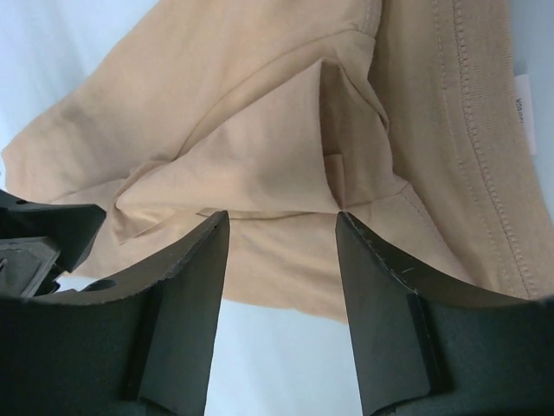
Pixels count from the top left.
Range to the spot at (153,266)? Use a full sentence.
The z-distance from the camera to the spot at (153,266) is 3.6 inches.
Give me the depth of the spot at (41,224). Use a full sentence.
The camera sees the spot at (41,224) at a depth of 9.1 inches.
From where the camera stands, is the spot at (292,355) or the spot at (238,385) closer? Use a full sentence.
Between the spot at (292,355) and the spot at (238,385), the lens is nearest to the spot at (292,355).
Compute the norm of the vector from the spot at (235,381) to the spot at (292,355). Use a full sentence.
A string stretched from the spot at (235,381) to the spot at (292,355) would measure 3.3 inches.
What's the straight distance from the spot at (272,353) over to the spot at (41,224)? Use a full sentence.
Measured point to point, the spot at (272,353) and the spot at (41,224) are 7.9 inches apart.
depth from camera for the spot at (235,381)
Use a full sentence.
The spot at (235,381) has a depth from the camera of 12.2 inches.
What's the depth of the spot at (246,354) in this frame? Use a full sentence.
The scene depth at the spot at (246,354) is 11.5 inches.
